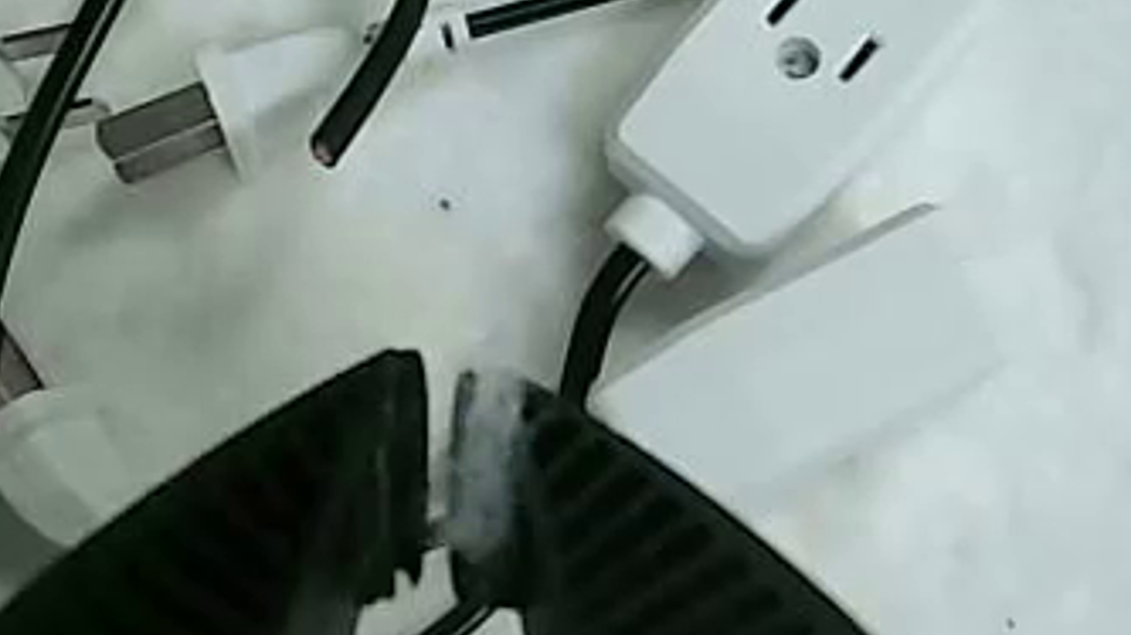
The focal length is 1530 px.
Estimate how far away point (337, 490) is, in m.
0.117
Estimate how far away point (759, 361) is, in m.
0.191
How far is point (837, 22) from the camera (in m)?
0.204
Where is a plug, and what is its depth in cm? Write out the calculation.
Position in the image: (813, 49)
Endpoints: (696, 15), (868, 153)
Span in pixels = √((868 − 696)² + (153 − 15)²) = 221 px
Real span ≈ 2.9 cm
Distance from the camera = focal length × real span / span in pixels = 1530 × 2.9 / 221 = 20.1 cm
